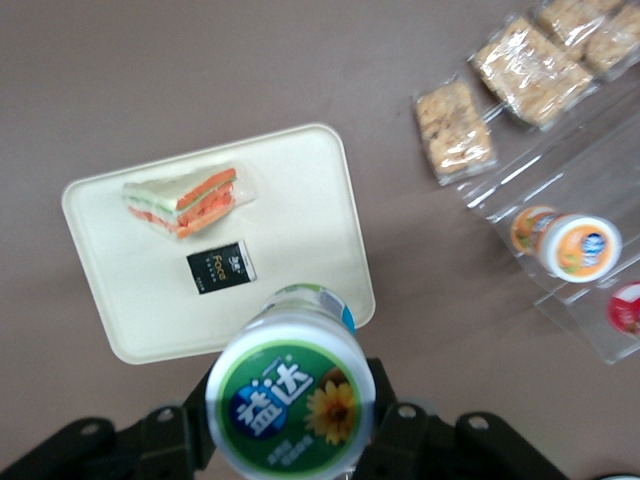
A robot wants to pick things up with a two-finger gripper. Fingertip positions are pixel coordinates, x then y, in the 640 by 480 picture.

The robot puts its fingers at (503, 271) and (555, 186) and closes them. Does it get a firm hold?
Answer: No

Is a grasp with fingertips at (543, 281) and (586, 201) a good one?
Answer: Yes

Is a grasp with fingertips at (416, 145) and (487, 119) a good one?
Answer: Yes

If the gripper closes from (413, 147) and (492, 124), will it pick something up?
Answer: Yes

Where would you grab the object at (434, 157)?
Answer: [[413, 142], [489, 118]]

